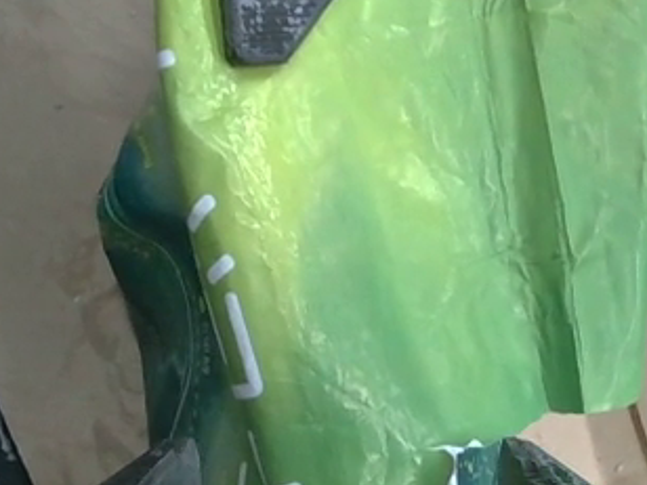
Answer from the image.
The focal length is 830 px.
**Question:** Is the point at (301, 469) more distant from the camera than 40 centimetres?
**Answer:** no

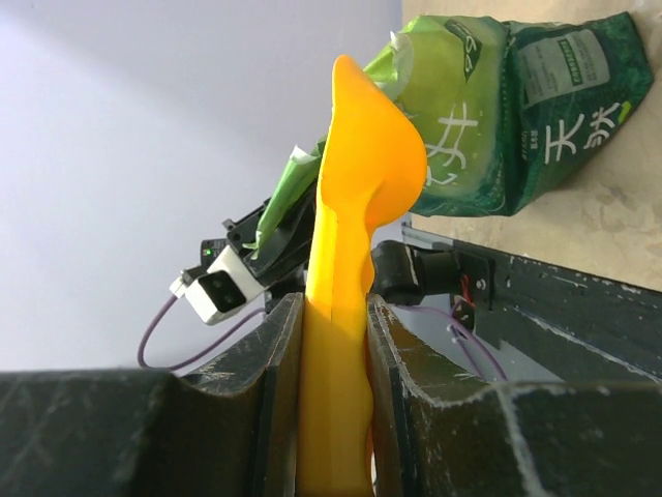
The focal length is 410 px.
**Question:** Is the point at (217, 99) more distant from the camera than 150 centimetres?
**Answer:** no

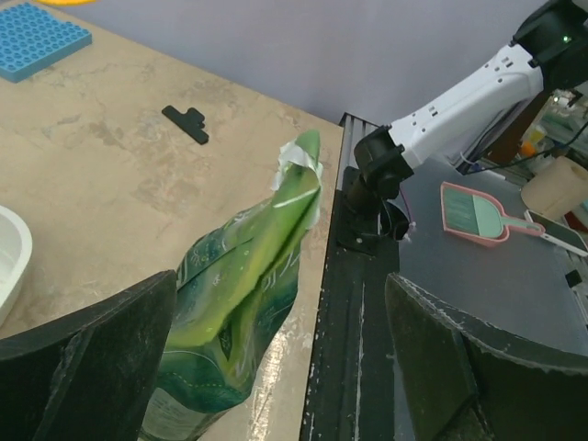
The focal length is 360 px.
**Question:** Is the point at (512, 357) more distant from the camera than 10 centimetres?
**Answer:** no

